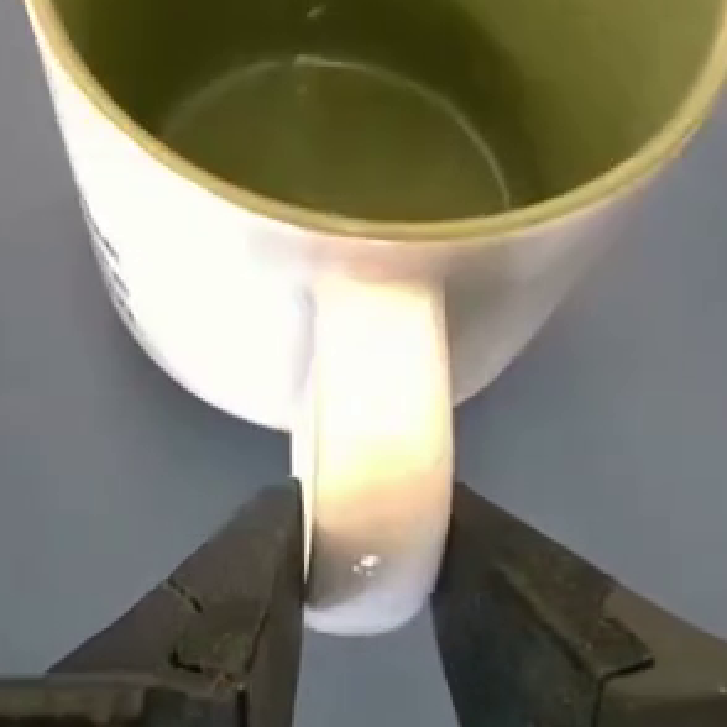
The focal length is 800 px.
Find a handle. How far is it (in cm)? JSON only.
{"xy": [372, 431], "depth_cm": 8.6}
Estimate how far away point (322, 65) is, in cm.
17.9
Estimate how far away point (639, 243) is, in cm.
20.2
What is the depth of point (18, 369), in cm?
17.9
